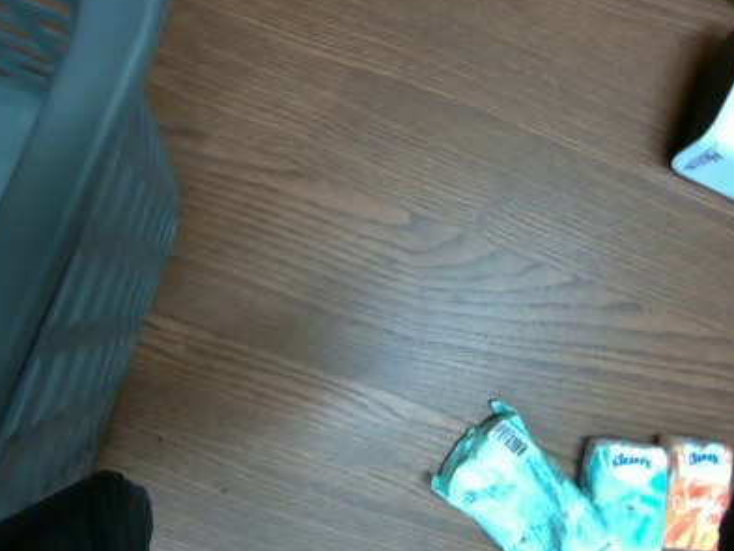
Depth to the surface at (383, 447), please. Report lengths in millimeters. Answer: The surface at (383, 447) sits about 413 millimeters away.
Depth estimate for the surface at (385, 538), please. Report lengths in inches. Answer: It's roughly 16.1 inches from the lens.
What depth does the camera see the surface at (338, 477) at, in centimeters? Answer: About 41.0 centimeters from the camera.
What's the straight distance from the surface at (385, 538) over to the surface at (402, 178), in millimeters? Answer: Approximately 249 millimeters.
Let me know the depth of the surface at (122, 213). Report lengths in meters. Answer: It's 0.239 meters away.
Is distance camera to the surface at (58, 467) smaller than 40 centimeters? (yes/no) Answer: yes
